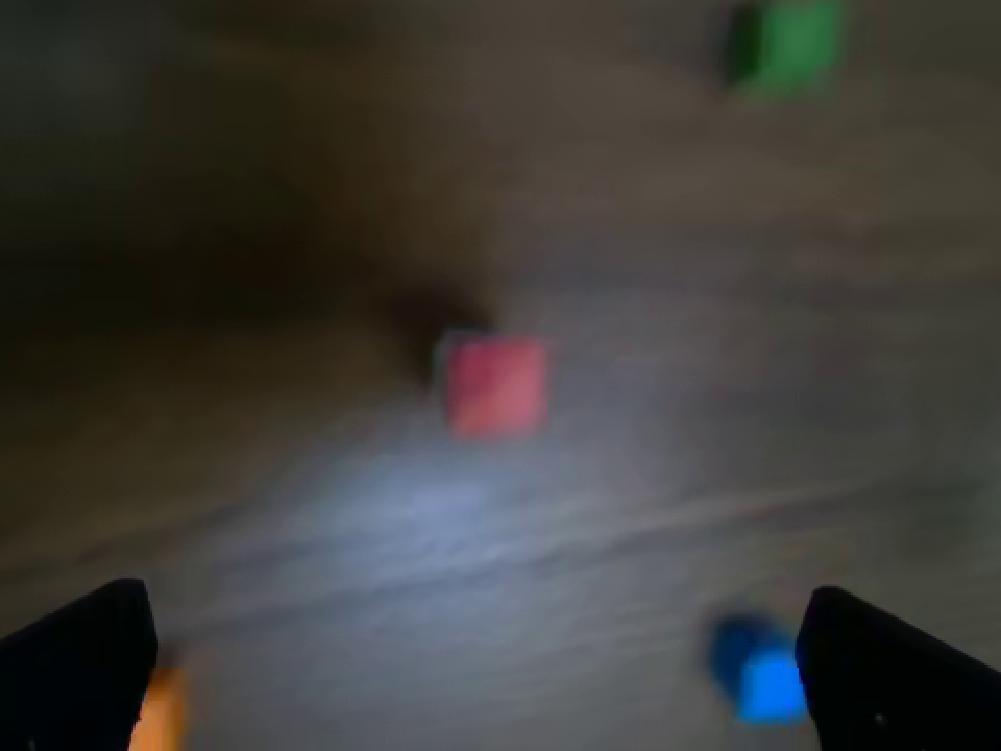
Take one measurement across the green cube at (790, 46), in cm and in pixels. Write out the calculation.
Physical size ≈ 4.0 cm
Endpoints: (724, 46), (841, 46)
Apparent size = 841 − 724 = 117 px
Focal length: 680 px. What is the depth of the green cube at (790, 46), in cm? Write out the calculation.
Distance from the camera = focal length × physical size / apparent size = 680 × 4.0 / 117 = 23.2 cm
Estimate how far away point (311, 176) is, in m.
0.238
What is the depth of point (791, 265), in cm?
26.8
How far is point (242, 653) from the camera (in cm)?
24.8
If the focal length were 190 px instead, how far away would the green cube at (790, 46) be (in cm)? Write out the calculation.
Distance from the camera = focal length × physical size / apparent size = 190 × 4.0 / 117 = 6.5 cm
